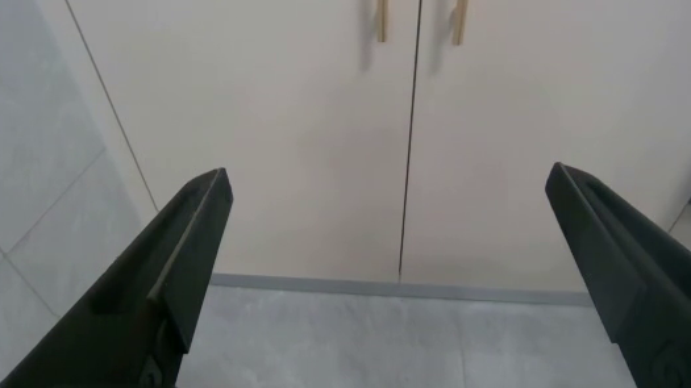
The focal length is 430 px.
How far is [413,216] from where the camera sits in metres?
0.629

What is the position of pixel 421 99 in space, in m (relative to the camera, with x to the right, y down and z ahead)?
(0.090, -0.112, 0.504)

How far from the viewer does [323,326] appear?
2.614ft

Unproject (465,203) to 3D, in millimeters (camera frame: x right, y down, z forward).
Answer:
(170, 13, 602)

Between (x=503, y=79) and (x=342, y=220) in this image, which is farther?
(x=342, y=220)

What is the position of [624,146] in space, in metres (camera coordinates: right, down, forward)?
(0.346, -0.059, 0.512)

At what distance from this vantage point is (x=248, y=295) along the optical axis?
851mm

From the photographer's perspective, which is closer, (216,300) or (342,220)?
(342,220)

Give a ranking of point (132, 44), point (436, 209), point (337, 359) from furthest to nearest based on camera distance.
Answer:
1. point (337, 359)
2. point (436, 209)
3. point (132, 44)

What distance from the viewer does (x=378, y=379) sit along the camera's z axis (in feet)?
2.371

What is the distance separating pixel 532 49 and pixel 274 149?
0.335 meters

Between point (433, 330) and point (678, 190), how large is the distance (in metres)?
0.448

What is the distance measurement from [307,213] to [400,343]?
0.313m

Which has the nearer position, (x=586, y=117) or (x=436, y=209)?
(x=586, y=117)

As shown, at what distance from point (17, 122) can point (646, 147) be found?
2.387 feet

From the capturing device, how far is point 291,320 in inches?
31.83

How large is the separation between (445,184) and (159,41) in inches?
15.63

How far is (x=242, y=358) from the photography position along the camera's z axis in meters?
0.761

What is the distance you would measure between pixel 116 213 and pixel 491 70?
1.807 ft

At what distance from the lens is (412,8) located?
438 millimetres

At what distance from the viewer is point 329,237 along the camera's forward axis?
0.676m

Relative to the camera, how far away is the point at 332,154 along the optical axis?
57.1 cm

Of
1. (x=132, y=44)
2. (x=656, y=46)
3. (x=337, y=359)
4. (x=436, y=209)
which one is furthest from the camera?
(x=337, y=359)
